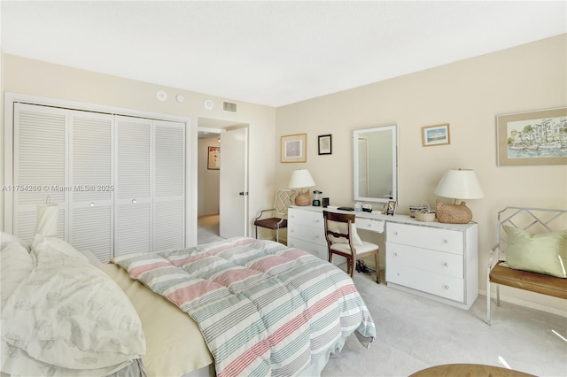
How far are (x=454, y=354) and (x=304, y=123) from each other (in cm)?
352

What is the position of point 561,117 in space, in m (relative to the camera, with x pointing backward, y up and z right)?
(-2.43, 0.62, 2.41)

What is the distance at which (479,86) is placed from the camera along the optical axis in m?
2.84

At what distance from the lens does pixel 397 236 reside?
9.82ft

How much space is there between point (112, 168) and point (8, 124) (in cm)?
100

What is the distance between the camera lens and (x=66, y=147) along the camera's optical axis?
10.3 ft

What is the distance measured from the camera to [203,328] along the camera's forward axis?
1251 mm

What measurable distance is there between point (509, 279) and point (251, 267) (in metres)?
2.05

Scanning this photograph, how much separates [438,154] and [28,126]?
4.41 metres

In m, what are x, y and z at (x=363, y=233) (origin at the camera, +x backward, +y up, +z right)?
(-3.78, -0.60, 1.08)

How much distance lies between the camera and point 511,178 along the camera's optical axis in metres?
2.68

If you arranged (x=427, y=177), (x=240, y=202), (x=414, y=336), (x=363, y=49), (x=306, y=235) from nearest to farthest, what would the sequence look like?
(x=414, y=336)
(x=363, y=49)
(x=427, y=177)
(x=306, y=235)
(x=240, y=202)

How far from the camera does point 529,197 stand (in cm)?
259

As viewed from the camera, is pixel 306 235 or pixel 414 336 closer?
pixel 414 336

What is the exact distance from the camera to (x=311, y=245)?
380 cm

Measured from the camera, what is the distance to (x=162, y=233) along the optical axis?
3850 millimetres

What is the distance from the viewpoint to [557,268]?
7.11ft

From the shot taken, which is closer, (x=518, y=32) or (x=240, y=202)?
(x=518, y=32)

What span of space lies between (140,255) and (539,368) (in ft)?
9.33

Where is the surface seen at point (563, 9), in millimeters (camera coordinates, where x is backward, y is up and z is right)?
(-2064, 1323, 2067)

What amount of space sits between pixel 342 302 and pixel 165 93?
3.47 m

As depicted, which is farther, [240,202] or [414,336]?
[240,202]

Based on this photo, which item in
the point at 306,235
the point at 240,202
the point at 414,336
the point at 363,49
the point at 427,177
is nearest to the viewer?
the point at 414,336
